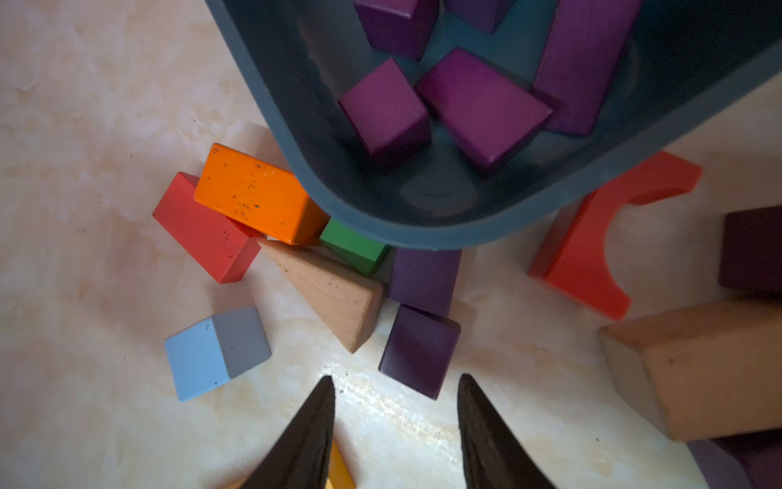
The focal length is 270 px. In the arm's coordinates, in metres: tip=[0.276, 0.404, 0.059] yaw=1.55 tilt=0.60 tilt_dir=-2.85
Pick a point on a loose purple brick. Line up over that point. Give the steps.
Loose purple brick: at (419, 351)
Going straight down, the gripper lands at: (407, 364)
Offset right in the picture ≈ 0.005 m
Offset up in the picture ≈ 0.006 m
Picture right, in the arm's axes = (cos(yaw), sin(yaw)) = (cos(1.55), sin(1.55)) = (0.021, 1.000)
Picture up, in the arm's axes = (-sin(yaw), cos(yaw)) = (-1.000, 0.021)
Move = offset right × picture right + offset up × picture up = 0.005 × (0.021, 1.000) + 0.006 × (-1.000, 0.021) = (-0.006, 0.005) m
New position = tip + move = (0.276, 0.404) + (-0.006, 0.005) = (0.270, 0.409) m
Length of the move = √((-0.006)² + 0.005²) = 0.008 m
Lined up to begin with (within 0.02 m)? 0.008 < 0.02, so yes
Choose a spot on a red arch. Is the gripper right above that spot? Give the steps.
Red arch: at (593, 237)
Going straight down, the gripper lands at: (407, 364)
Offset right in the picture ≈ 0.070 m
Offset up in the picture ≈ 0.050 m
Picture right, in the arm's axes = (cos(yaw), sin(yaw)) = (cos(1.55), sin(1.55)) = (0.021, 1.000)
Picture up, in the arm's axes = (-sin(yaw), cos(yaw)) = (-1.000, 0.021)
Move = offset right × picture right + offset up × picture up = 0.070 × (0.021, 1.000) + 0.050 × (-1.000, 0.021) = (-0.049, 0.071) m
New position = tip + move = (0.276, 0.404) + (-0.049, 0.071) = (0.227, 0.475) m
Length of the move = √((-0.049)² + 0.071²) = 0.086 m
Lined up (within 0.02 m)? 0.086 ≥ 0.02, so no
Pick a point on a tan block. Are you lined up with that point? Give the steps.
Tan block: at (698, 364)
Going straight down, the gripper lands at: (407, 364)
Offset right in the picture ≈ 0.099 m
Offset up in the picture ≈ 0.011 m
Picture right, in the arm's axes = (cos(yaw), sin(yaw)) = (cos(1.55), sin(1.55)) = (0.021, 1.000)
Picture up, in the arm's axes = (-sin(yaw), cos(yaw)) = (-1.000, 0.021)
Move = offset right × picture right + offset up × picture up = 0.099 × (0.021, 1.000) + 0.011 × (-1.000, 0.021) = (-0.009, 0.099) m
New position = tip + move = (0.276, 0.404) + (-0.009, 0.099) = (0.267, 0.503) m
Length of the move = √((-0.009)² + 0.099²) = 0.099 m
Lined up (within 0.02 m)? 0.099 ≥ 0.02, so no
